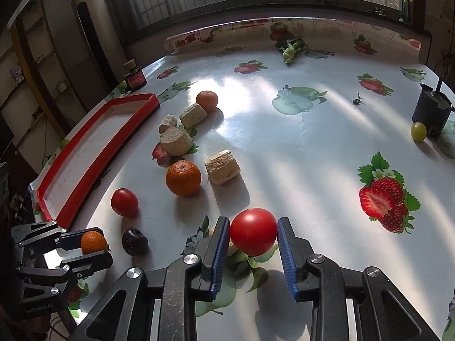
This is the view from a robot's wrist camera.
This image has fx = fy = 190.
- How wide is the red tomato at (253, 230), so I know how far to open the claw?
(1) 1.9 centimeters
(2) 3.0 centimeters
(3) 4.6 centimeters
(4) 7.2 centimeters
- 2
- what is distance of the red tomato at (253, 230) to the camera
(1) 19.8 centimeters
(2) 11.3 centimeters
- 2
